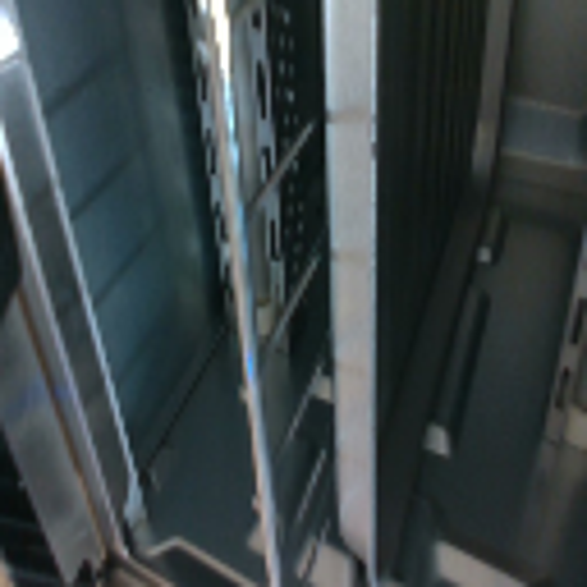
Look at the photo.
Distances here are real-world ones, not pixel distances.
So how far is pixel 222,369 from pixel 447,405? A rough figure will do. I get 4 in.
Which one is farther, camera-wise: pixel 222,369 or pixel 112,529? Pixel 222,369 is the farther one.
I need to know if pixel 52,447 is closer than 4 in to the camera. No.
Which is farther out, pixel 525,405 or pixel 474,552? Looks like pixel 525,405.
